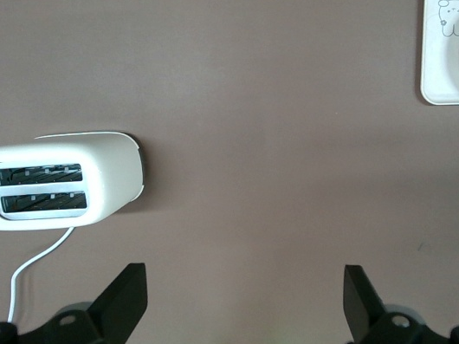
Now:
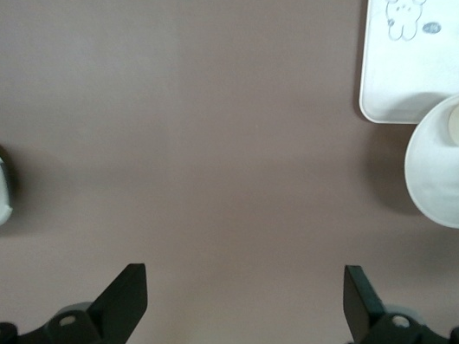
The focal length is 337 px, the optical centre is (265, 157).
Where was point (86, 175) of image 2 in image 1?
[201, 159]
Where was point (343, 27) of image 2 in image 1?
[404, 29]
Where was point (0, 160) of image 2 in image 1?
[139, 149]
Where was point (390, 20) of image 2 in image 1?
[442, 20]
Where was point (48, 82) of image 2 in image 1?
[175, 87]
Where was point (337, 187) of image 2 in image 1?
[405, 162]
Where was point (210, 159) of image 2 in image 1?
[299, 141]
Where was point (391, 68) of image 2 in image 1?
[446, 59]
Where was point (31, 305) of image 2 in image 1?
[155, 270]
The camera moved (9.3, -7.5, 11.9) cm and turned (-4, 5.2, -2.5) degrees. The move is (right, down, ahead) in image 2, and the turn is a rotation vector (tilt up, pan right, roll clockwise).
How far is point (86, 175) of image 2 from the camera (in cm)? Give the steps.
Same point in image 1: (201, 159)
Lens distortion: small
Without the rotation = (201, 159) rotated by (4, -5.2, 2.5) degrees = (169, 132)
Disparity in x = 169 - 86 = 83 px
Pixels from centre = 169 - 265 = -96 px
Depth = (focal length * move right - pixels from centre * move ahead) / disparity = (337 * 9.3 - (-96) * 11.9) / 83 = (3134.1 - (-1142.4)) / 83 = 4276.5 / 83 = 51.5 cm
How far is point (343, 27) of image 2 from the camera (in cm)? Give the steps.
Same point in image 1: (404, 29)
Lens distortion: small
Without the rotation = (404, 29) rotated by (4, -5.2, 2.5) degrees = (379, 12)
Disparity in x = 379 - 343 = 36 px
Pixels from centre = 379 - 265 = 114 px
Depth = (focal length * move right - pixels from centre * move ahead) / disparity = (337 * 9.3 - 114 * 11.9) / 36 = (3134.1 - 1356.6) / 36 = 1777.5 / 36 = 49.4 cm
